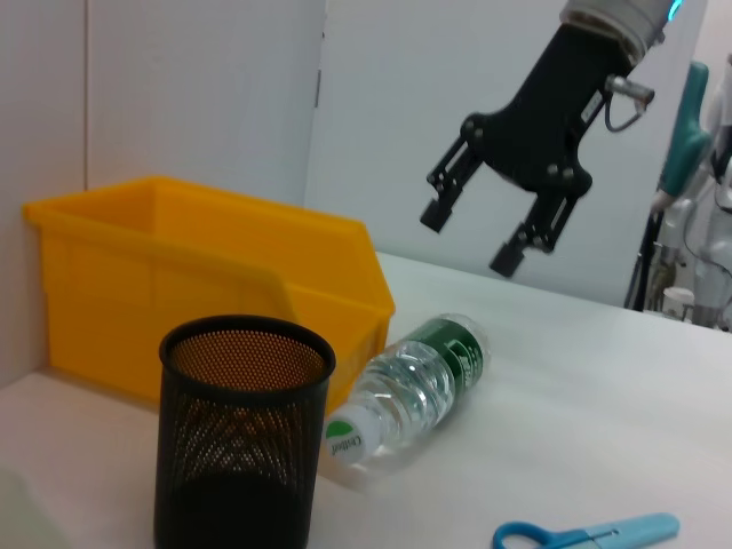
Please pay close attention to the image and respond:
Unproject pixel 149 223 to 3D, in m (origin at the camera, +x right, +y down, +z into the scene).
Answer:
(-0.168, -0.043, 0.563)

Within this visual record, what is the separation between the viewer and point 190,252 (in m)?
0.414

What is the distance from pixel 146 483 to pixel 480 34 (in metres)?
0.587

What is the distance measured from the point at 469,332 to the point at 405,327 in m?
0.143

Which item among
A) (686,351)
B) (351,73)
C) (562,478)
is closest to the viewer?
(562,478)

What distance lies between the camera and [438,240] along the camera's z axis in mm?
858

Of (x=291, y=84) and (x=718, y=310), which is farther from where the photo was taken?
(x=718, y=310)

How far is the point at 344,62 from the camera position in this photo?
81.9 centimetres

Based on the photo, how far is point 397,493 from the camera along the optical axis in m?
0.412

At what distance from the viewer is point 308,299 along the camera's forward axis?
54.0 cm

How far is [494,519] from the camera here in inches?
15.81

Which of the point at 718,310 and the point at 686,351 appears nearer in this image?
the point at 686,351

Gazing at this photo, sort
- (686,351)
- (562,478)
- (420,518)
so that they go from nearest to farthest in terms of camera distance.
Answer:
(420,518) → (562,478) → (686,351)

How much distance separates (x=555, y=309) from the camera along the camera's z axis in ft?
2.457

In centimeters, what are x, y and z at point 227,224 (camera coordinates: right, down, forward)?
(-10.3, -4.2, 54.9)

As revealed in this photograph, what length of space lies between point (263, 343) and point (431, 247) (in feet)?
1.697

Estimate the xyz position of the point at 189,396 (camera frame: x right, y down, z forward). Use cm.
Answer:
(-7.4, 5.2, 30.6)

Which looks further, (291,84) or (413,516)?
(291,84)

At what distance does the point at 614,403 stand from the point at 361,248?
23.9cm

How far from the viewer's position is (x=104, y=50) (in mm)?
481

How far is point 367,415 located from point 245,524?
0.101m

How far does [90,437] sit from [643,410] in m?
0.408

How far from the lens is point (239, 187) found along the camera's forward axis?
72.0 cm
